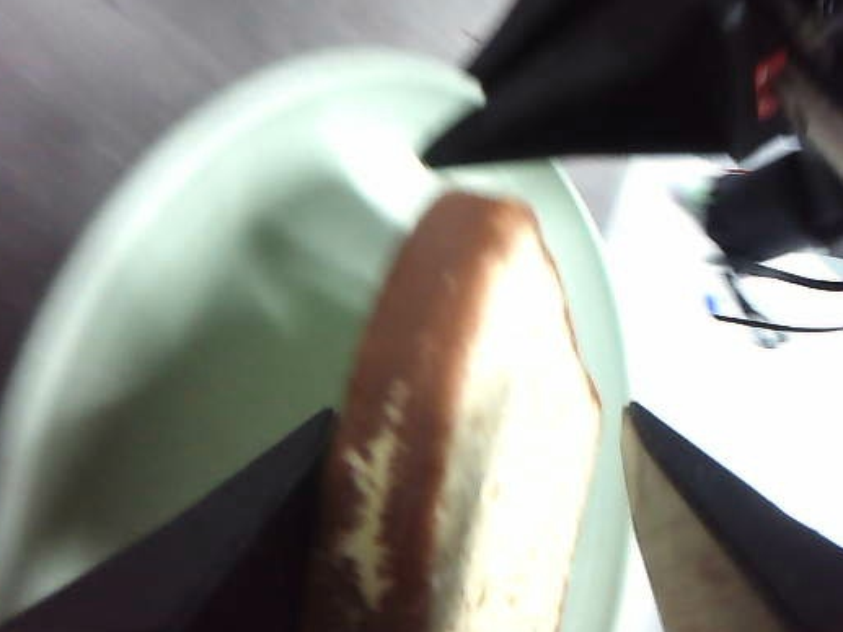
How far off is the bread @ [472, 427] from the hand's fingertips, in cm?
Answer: Roughly 2.5 cm.
